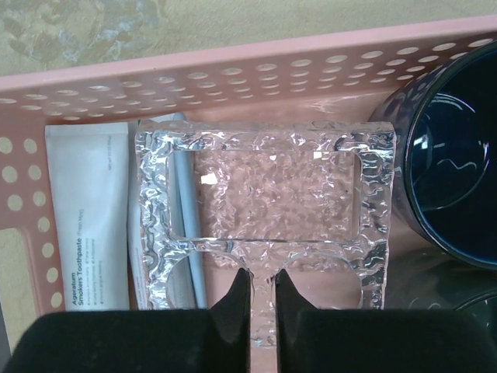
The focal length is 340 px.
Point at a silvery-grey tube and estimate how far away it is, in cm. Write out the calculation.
Position in the image: (86, 218)
Opposite edges: (55, 217), (126, 215)
Size in the image = sqrt((126 - 55)**2 + (217 - 215)**2) = 71 px
Real size ~ 4.0 cm
Depth = focal length * real size / size in the image = 340 * 4.0 / 71 = 19.2 cm
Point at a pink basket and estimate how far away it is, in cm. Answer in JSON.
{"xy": [246, 69], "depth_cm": 14.2}
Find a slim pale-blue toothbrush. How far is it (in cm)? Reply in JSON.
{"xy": [196, 273], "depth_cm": 20.5}
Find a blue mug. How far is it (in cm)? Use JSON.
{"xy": [494, 155], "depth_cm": 19.3}
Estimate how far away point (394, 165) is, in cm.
12.6
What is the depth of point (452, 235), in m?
0.177
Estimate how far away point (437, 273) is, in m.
0.165
